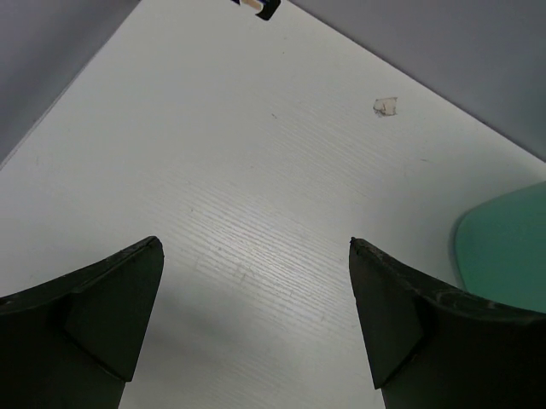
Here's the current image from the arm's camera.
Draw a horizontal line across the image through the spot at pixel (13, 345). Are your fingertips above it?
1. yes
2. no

1.

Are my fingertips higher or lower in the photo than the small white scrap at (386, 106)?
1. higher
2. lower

2.

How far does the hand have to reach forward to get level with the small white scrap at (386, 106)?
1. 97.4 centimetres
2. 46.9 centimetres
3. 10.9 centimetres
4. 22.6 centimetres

4.

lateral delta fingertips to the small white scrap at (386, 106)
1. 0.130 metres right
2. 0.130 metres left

1.

